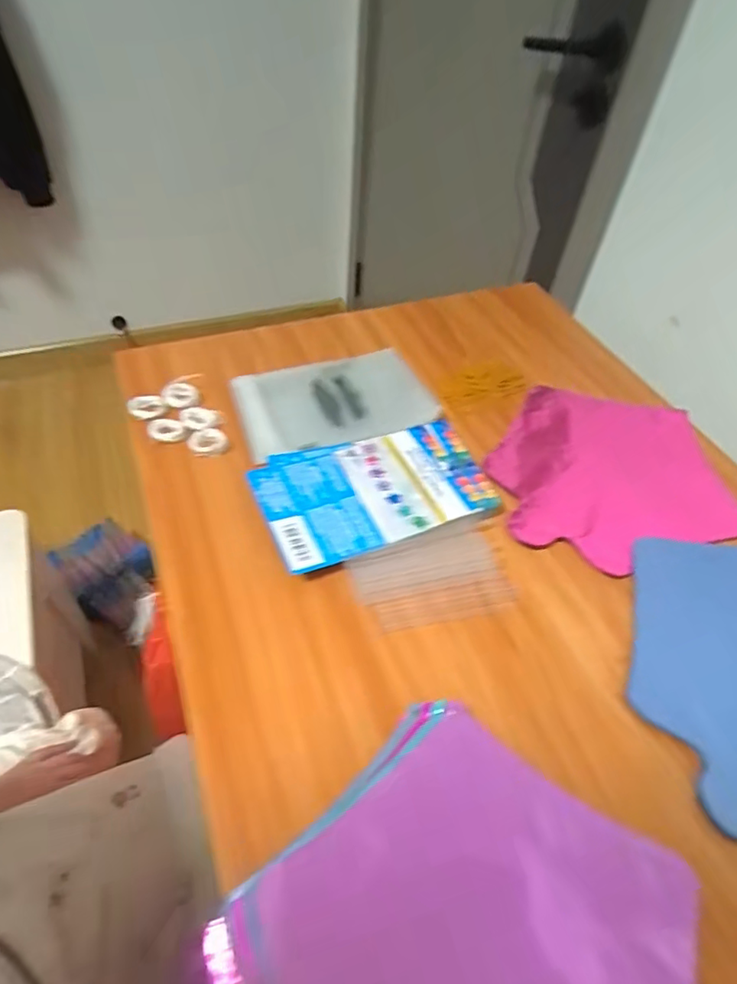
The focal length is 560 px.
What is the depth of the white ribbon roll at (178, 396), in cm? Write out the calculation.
Endpoints: (161, 394), (200, 394)
True size: about 3.9 cm
Size in pixels = 200 - 161 = 39 px
Depth = focal length * true size / size in pixels = 560 * 3.9 / 39 = 56.0 cm
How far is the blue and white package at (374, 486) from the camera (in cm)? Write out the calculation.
Endpoints: (265, 523), (469, 454)
True size: about 19.1 cm
Size in pixels = sqrt((469 - 265)^2 + (523 - 454)^2) = 215 px
Depth = focal length * true size / size in pixels = 560 * 19.1 / 215 = 49.7 cm
